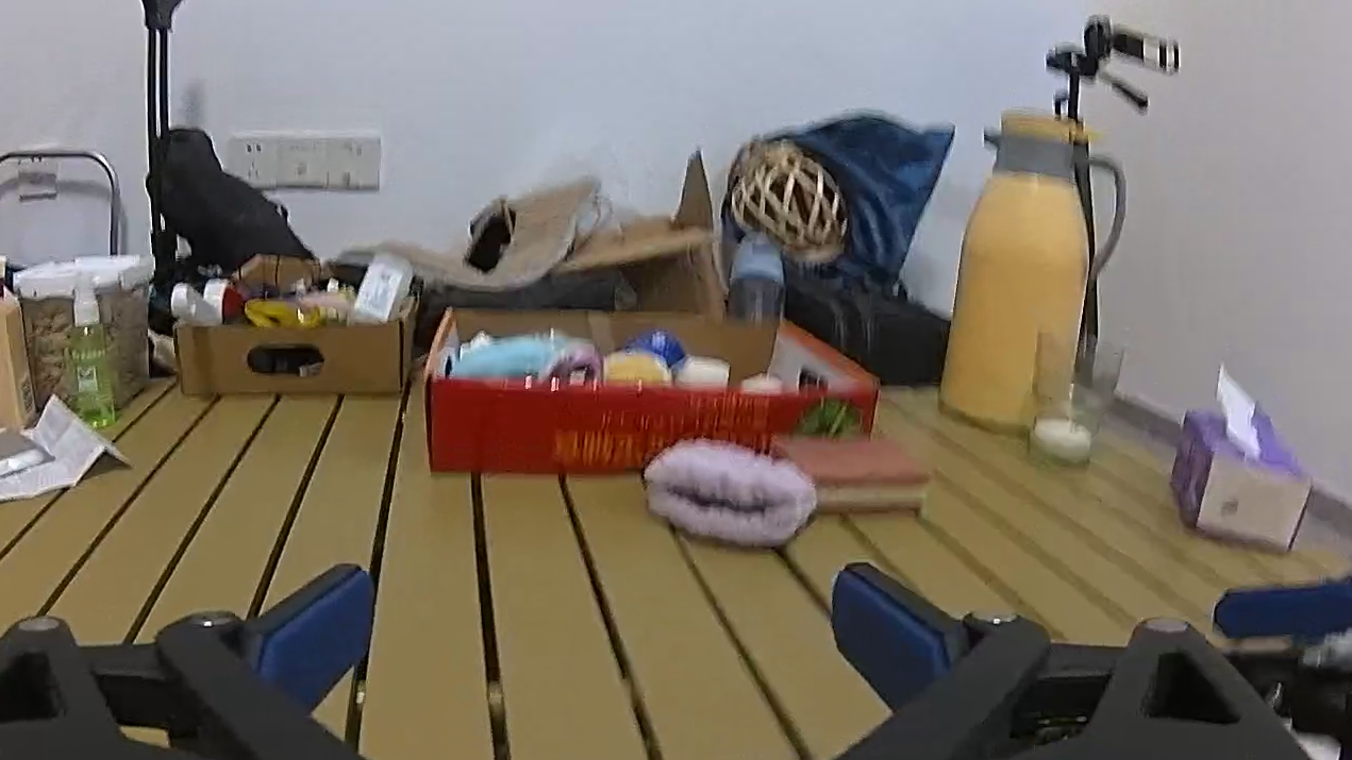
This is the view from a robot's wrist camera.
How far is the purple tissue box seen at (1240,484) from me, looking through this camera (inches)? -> 18.1 in
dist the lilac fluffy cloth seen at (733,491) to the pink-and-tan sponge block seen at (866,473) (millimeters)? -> 106 mm
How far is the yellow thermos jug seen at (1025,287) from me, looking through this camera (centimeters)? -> 68.7 cm
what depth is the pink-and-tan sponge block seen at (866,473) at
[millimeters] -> 515 mm
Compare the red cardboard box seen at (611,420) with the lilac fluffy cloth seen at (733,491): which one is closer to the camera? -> the lilac fluffy cloth
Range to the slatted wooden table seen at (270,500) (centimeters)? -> 48.6 cm
